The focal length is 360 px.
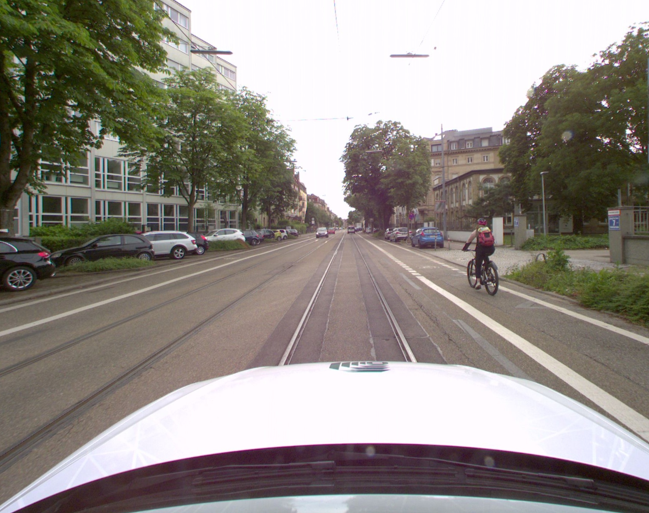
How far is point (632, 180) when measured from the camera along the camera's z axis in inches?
737

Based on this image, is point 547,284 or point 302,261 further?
point 302,261

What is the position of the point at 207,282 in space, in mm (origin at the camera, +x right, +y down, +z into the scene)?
(-3292, 702, 10750)

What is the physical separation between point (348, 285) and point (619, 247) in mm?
9997

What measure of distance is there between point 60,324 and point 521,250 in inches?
754

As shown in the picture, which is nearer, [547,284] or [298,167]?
[547,284]

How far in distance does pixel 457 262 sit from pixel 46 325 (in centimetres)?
1369

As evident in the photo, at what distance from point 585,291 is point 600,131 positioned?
1811cm

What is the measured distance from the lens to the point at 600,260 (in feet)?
42.0

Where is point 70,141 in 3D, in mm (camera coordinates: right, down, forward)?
(-10394, -4741, 15431)

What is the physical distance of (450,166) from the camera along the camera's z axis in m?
68.7

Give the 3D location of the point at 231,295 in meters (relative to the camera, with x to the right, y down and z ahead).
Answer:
(-2.07, 0.85, 8.52)

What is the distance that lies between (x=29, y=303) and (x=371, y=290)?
24.9 ft

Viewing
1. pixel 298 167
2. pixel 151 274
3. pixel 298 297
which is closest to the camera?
pixel 298 297

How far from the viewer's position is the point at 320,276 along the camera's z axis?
37.0 ft

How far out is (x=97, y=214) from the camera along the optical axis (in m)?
36.3

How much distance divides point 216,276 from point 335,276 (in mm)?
3871

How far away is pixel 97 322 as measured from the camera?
254 inches

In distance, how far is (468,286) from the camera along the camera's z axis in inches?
357

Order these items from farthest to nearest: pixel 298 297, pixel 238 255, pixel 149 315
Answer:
1. pixel 238 255
2. pixel 298 297
3. pixel 149 315

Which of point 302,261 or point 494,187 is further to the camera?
point 494,187

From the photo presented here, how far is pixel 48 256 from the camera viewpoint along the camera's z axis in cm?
1070

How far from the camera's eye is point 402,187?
32686 mm
